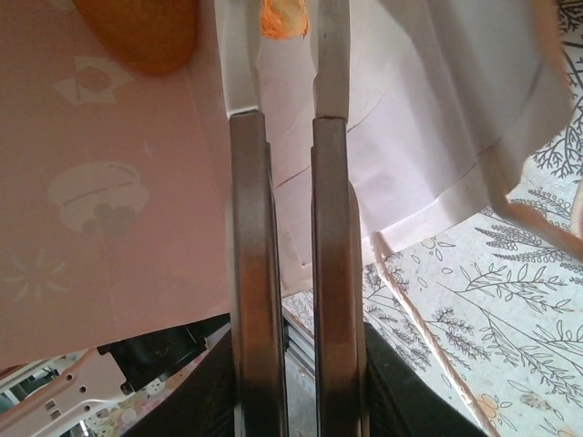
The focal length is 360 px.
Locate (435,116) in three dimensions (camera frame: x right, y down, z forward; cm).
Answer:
(5.8, -4.3, 14.4)

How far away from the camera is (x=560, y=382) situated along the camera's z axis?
0.524ft

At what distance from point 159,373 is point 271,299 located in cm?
34.6

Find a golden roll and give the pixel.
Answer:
(145, 32)

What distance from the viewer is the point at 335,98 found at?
0.08 meters

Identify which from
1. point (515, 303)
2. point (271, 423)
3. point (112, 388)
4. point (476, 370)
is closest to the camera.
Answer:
point (271, 423)

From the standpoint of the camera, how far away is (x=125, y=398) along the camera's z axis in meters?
0.35

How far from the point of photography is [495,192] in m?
0.14

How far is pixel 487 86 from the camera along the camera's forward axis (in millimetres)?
124

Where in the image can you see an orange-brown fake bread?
(281, 16)

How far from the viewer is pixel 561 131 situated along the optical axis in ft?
0.37

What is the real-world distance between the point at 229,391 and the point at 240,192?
38mm

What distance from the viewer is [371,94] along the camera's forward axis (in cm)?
16.3

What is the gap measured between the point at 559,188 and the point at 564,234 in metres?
0.02

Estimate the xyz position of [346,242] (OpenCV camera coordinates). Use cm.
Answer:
(1.1, 0.4, 7.1)

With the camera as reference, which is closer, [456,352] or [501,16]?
[501,16]

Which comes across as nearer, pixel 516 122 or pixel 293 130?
pixel 516 122

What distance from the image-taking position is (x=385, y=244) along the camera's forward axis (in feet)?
0.67

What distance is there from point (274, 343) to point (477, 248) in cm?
12.5
